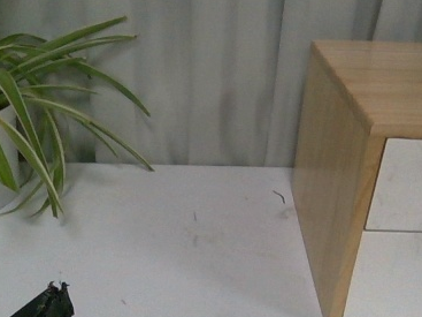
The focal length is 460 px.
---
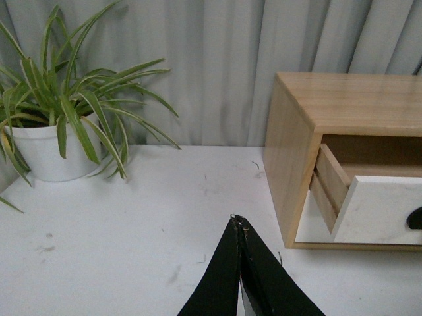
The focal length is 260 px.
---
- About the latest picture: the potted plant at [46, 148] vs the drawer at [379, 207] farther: potted plant
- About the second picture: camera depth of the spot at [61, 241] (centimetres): 41.1
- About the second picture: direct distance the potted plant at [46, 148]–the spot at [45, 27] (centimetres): 23.6
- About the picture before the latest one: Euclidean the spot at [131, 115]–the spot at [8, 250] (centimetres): 25.6
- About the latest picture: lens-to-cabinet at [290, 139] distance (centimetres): 39.4
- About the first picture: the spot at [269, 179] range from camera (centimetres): 68.0
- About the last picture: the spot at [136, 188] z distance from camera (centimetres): 52.8
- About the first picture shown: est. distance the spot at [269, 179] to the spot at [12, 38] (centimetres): 40.0
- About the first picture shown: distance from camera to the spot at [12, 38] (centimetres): 60.5
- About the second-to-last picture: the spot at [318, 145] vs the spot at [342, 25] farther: spot at [342, 25]
